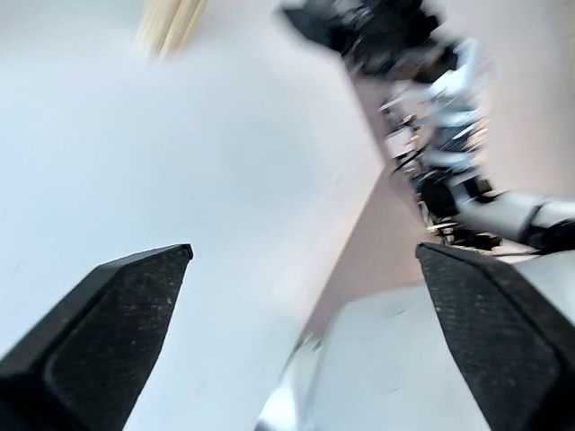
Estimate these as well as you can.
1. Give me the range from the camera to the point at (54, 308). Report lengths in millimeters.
about 57 millimeters
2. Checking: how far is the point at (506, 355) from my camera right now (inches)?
about 2.3 inches
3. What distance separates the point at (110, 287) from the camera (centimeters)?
about 6.1 centimeters
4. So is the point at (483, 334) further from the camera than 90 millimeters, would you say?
nope
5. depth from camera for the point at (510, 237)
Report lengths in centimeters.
about 31.8 centimeters
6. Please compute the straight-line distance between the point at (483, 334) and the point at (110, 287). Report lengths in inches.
about 3.5 inches
